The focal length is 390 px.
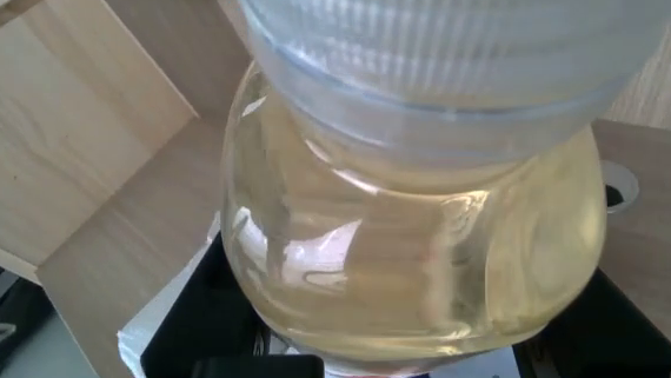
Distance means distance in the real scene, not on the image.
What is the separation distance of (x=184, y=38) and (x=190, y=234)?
31.1 centimetres

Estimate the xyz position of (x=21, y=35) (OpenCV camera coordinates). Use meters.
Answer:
(-0.386, -0.189, 0.473)

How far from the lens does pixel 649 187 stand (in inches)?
12.75

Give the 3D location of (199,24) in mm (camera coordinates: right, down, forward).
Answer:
(-211, -256, 594)

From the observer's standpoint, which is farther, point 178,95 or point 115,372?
point 178,95

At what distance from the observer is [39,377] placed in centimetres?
137.9

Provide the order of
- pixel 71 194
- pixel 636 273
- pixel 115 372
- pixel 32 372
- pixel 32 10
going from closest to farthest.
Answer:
1. pixel 636 273
2. pixel 115 372
3. pixel 32 10
4. pixel 71 194
5. pixel 32 372

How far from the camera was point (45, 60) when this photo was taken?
49.5 centimetres

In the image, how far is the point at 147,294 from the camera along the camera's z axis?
0.43 metres

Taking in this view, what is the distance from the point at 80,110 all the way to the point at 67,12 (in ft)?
0.41

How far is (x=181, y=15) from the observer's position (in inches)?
22.50

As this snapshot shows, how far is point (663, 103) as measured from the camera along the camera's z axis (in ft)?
1.03

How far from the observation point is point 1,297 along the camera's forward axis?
142.4 centimetres

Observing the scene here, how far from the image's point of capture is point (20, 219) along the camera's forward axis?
0.53 metres

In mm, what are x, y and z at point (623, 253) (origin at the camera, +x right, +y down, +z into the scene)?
(229, 52, 296)

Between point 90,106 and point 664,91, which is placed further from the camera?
point 90,106

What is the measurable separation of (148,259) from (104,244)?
102 millimetres

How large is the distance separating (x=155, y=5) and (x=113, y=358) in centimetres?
46.2

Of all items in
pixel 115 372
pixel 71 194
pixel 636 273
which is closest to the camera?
pixel 636 273

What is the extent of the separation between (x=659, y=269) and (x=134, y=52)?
662 millimetres

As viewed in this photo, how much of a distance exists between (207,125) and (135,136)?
10.9cm

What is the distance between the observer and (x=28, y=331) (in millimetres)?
1508

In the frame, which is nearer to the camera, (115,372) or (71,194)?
(115,372)
